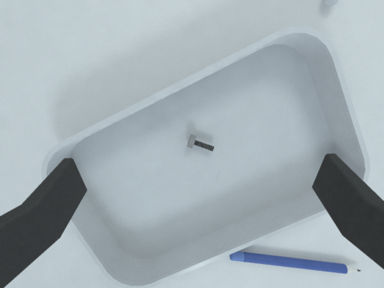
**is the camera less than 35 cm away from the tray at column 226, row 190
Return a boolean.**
true

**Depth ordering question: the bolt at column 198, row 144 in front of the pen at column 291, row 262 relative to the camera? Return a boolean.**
true

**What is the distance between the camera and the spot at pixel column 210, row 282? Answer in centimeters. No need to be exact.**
roughly 23 cm

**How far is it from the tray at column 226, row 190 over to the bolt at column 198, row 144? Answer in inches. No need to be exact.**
roughly 2 in

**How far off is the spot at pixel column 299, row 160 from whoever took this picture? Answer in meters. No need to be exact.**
roughly 0.20 m

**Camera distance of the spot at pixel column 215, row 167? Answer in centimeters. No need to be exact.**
roughly 20 cm

